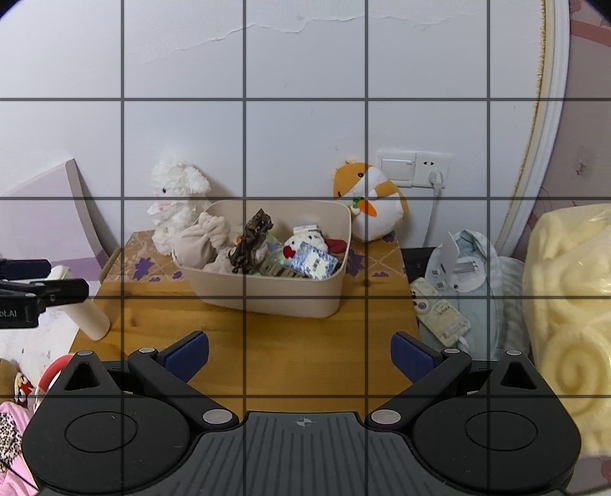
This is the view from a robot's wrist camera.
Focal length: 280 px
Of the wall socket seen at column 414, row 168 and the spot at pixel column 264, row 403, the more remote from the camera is the wall socket seen at column 414, row 168.
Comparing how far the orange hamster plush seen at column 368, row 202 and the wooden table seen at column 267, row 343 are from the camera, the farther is the orange hamster plush.
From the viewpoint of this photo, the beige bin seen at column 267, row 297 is 0.45 metres away.
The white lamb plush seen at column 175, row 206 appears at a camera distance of 0.55 metres.
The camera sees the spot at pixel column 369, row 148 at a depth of 0.56 metres.
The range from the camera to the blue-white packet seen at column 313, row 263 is 0.44 metres.
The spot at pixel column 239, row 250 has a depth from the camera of 0.43 metres.
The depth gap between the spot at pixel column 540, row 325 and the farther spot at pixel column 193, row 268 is 0.21 metres.
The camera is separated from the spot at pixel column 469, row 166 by 0.56 metres.
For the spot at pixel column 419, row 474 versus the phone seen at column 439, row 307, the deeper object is the phone seen at column 439, row 307.
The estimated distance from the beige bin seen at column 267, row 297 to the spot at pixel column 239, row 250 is 0.09 metres.
